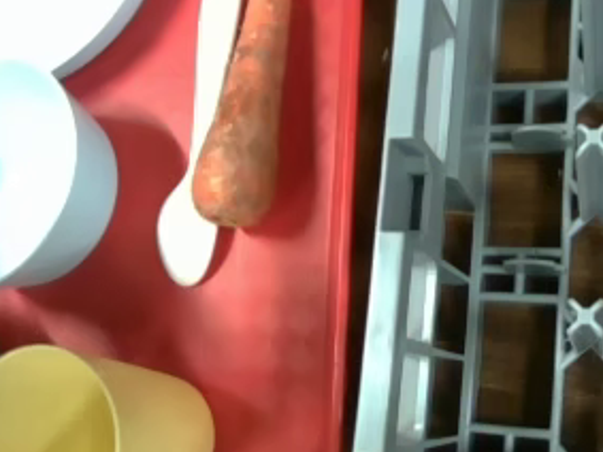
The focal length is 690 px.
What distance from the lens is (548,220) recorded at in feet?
0.915

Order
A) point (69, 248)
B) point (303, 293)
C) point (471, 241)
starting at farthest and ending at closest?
1. point (69, 248)
2. point (303, 293)
3. point (471, 241)

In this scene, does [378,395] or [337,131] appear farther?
[337,131]

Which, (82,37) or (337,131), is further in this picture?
(82,37)

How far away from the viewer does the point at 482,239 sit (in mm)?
276

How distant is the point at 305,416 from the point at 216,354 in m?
0.054

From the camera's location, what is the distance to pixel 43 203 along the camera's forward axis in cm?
39.5

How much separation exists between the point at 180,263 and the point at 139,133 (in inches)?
3.16

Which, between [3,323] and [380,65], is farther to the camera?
[3,323]

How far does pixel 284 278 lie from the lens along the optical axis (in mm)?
327

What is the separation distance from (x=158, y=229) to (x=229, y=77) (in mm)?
82

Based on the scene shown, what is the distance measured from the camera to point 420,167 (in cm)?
22.2

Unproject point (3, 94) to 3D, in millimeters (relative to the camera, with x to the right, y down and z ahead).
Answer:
(-152, -67, 386)

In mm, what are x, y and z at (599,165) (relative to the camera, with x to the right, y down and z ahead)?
(90, -18, 199)

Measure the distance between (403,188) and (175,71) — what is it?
204mm

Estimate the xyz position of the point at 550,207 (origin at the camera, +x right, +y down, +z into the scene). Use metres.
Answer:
(0.105, -0.008, 0.280)

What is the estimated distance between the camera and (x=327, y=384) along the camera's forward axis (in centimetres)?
29.7

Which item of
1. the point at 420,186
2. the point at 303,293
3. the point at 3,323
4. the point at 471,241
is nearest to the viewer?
the point at 420,186

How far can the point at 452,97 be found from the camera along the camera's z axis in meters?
0.245

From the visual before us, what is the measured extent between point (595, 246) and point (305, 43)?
0.173 m

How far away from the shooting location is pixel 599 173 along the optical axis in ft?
0.677

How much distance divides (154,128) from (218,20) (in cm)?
6.5

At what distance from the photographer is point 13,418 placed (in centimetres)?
29.4
